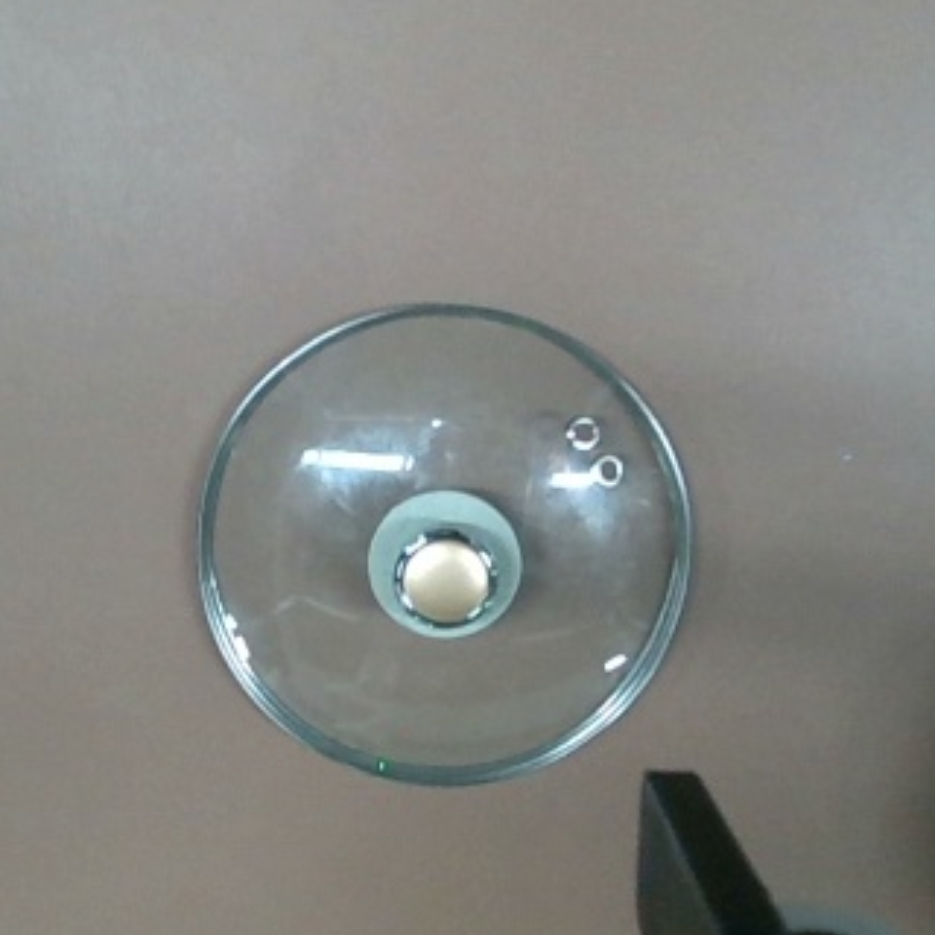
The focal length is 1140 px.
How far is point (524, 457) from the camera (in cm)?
55.4
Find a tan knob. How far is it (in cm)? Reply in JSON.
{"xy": [445, 574], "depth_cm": 49.8}
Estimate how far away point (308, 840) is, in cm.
58.4
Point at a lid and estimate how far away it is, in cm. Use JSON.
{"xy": [445, 501], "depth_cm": 52.6}
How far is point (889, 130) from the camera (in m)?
0.53
